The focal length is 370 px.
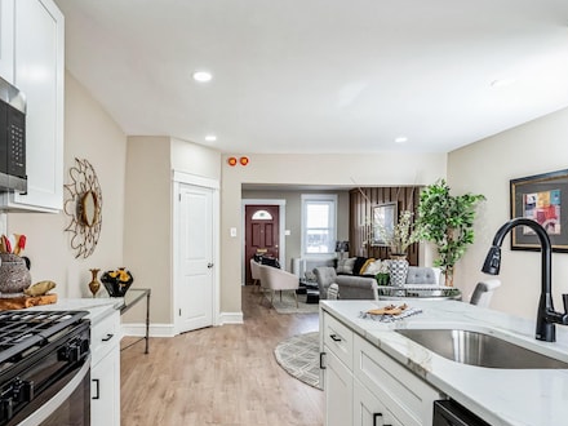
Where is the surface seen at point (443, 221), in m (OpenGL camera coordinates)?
(2.14, -0.13, -5.46)

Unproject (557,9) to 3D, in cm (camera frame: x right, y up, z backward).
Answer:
(150, 112, -237)

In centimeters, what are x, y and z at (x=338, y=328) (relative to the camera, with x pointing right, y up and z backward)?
(25, -56, -182)

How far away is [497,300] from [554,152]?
176cm

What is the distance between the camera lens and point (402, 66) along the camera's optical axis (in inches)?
118

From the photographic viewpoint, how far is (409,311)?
186 centimetres

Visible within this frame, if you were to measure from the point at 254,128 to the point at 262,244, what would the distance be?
5.16 metres

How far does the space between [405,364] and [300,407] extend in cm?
188

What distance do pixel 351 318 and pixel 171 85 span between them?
7.94 ft

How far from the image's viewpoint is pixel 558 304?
3.86m

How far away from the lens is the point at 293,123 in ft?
14.1

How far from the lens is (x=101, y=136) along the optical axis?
140 inches

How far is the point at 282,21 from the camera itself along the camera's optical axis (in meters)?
2.28

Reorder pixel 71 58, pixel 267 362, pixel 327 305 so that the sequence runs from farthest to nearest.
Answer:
1. pixel 267 362
2. pixel 71 58
3. pixel 327 305

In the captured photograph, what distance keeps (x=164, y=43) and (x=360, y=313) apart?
81.1 inches

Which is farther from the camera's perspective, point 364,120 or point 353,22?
point 364,120

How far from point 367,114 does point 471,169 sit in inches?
87.2

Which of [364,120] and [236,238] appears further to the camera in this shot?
[236,238]

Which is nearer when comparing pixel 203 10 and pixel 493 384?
pixel 493 384

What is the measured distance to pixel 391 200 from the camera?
24.1 ft

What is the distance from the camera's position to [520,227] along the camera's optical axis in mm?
4427

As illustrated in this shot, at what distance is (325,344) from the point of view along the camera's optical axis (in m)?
2.02

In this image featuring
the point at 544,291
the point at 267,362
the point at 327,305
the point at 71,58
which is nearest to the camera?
the point at 544,291
